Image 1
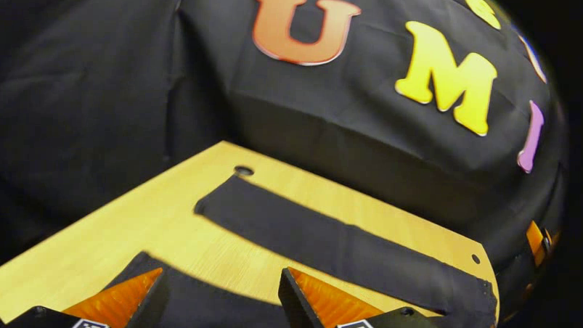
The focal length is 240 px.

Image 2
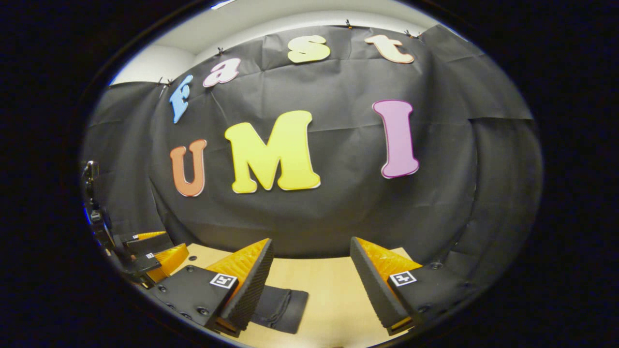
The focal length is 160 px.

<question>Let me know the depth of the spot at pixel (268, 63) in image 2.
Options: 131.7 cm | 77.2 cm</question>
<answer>77.2 cm</answer>
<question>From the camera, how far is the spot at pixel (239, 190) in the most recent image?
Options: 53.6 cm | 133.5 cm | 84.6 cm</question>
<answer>84.6 cm</answer>
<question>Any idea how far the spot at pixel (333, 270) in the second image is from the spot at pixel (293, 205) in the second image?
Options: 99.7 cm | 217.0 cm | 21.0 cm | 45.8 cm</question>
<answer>45.8 cm</answer>
